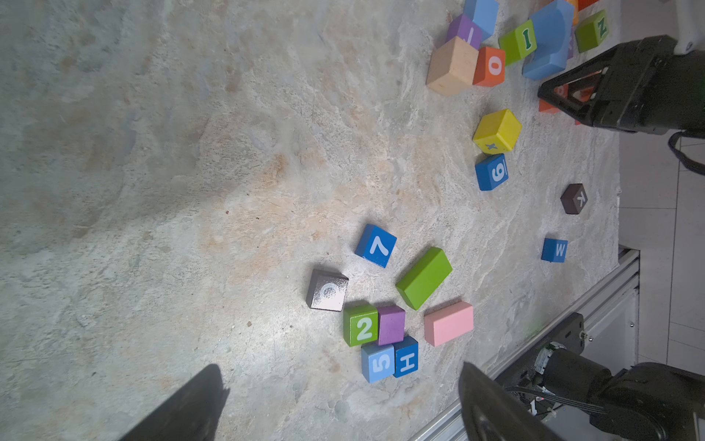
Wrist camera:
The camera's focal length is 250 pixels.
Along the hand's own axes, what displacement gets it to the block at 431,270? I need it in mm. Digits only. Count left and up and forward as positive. (-91, -59, 145)
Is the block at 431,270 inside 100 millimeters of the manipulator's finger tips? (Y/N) N
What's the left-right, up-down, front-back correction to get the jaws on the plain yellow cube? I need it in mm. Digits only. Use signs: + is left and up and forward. (-157, 61, 201)
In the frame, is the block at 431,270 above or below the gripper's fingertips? above
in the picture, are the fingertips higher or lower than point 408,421 higher
